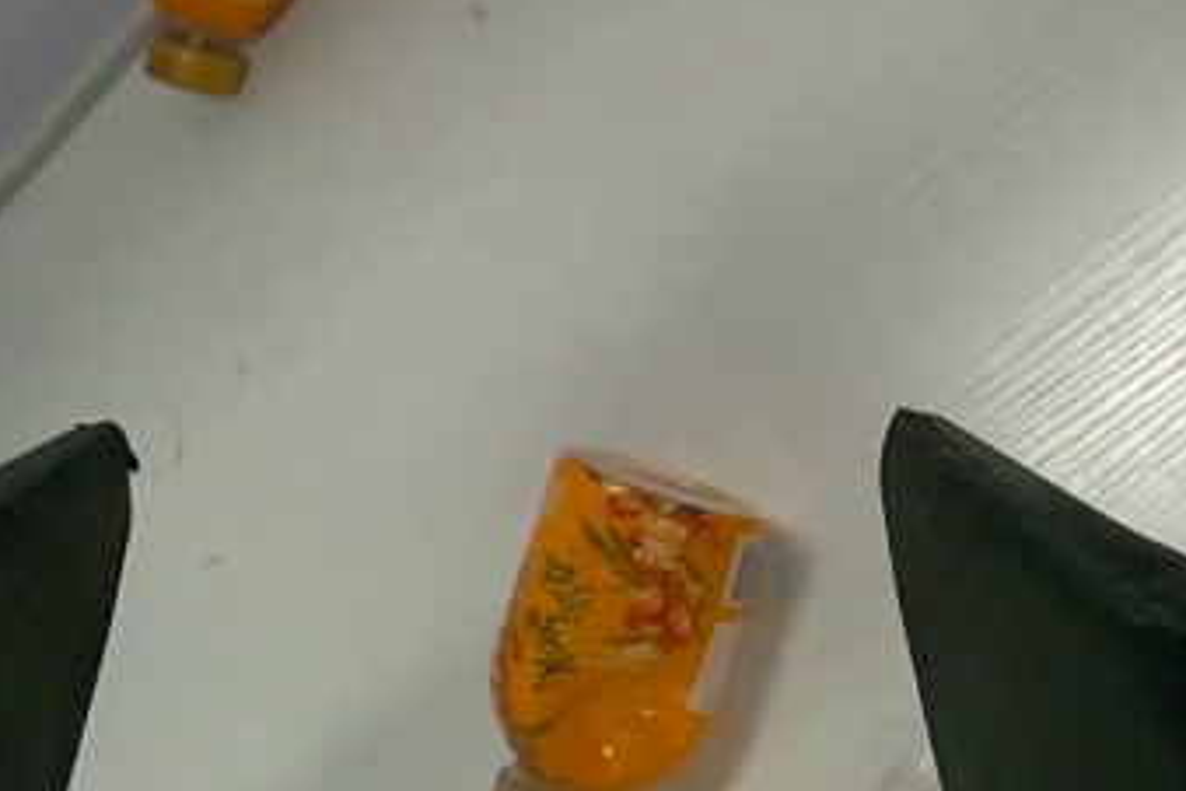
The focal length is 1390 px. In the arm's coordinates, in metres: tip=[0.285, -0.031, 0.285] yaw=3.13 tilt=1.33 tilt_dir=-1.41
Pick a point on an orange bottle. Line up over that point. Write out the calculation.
Orange bottle: at (627, 610)
Where the gripper would land: (1126, 675)
Gap right in the image ≈ -0.114 m
Gap up in the image ≈ 0.022 m
Image right, in the arm's axes = (cos(yaw), sin(yaw)) = (cos(3.13), sin(3.13)) = (-1.000, 0.012)
Image up, in the arm's axes = (-sin(yaw), cos(yaw)) = (-0.012, -1.000)
Move = gap right × image right + gap up × image up = -0.114 × (-1.000, 0.012) + 0.022 × (-0.012, -1.000) = (0.114, -0.023) m
New position = tip + move = (0.285, -0.031) + (0.114, -0.023) = (0.399, -0.054) m
Distance to move = √(0.114² + (-0.023)²) = 0.116 m
Lined up already (within 0.02 m)? 0.116 ≥ 0.02, so no
